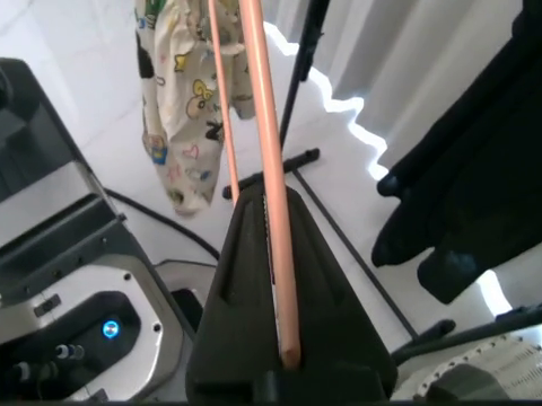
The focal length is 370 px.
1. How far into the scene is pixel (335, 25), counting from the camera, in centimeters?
Around 139.9 cm.
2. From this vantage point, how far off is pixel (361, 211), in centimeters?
134.1 cm, roughly.
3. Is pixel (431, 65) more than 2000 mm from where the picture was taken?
no
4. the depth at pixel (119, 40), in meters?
Somewhere near 1.515 m.
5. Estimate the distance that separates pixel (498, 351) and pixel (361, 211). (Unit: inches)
It comes to 25.3 in.
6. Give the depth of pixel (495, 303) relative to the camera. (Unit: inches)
Approximately 48.1 in.
